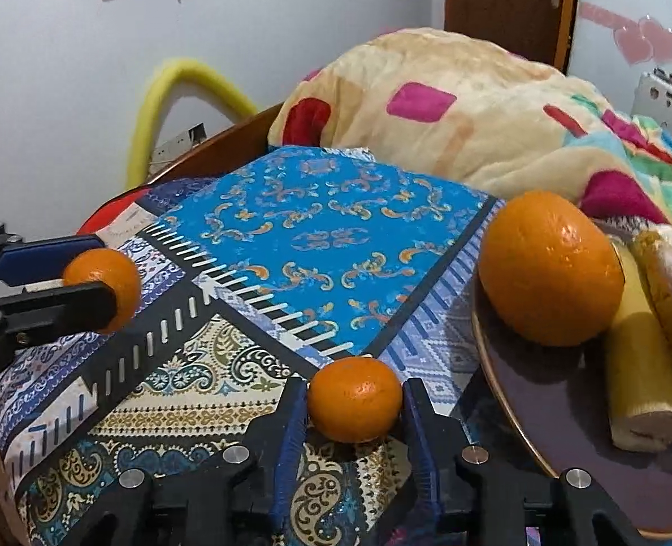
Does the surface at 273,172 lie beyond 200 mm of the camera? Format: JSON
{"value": true}

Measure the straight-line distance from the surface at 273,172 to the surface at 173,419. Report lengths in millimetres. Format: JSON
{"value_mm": 205}

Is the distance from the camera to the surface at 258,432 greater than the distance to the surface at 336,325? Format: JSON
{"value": false}

